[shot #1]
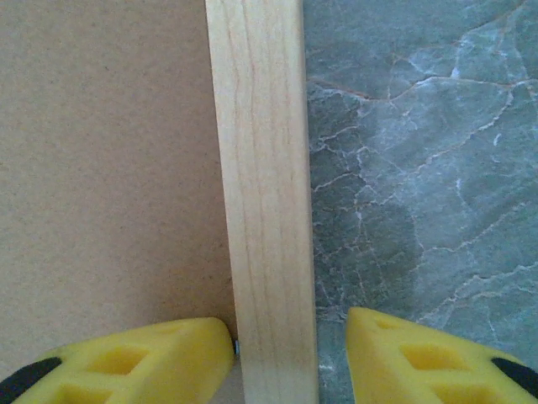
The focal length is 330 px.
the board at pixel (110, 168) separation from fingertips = 0.06 metres.
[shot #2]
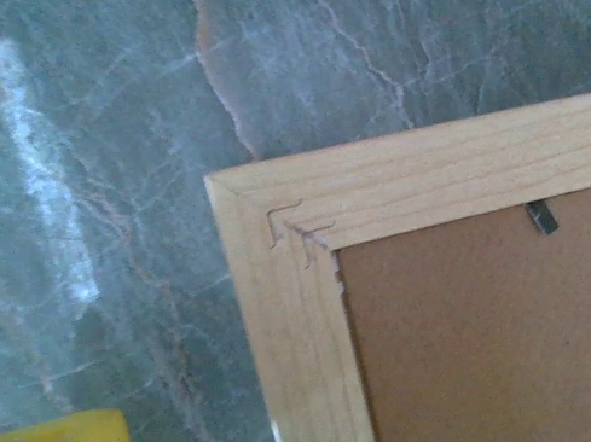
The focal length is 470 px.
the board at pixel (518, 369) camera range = 0.12 metres.
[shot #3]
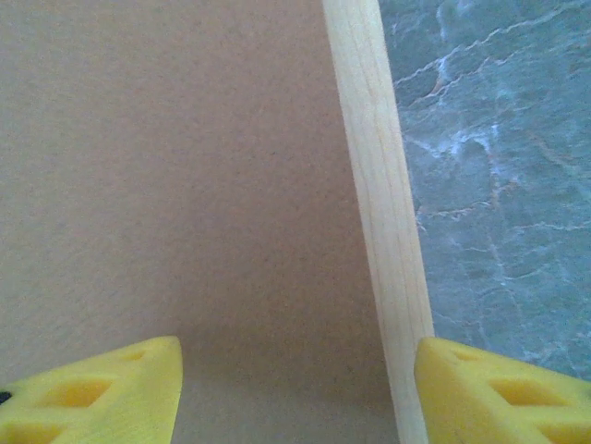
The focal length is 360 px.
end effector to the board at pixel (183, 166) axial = 0.05 metres.
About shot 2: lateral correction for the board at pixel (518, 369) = Right.
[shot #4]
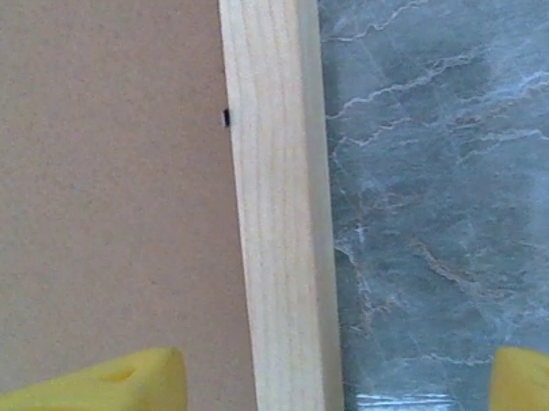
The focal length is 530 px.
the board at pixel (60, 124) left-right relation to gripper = Left.
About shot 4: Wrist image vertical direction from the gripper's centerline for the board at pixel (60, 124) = Up.
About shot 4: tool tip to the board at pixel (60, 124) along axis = 0.08 metres.
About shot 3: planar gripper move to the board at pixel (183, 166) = Left by 0.04 metres; up by 0.04 metres.
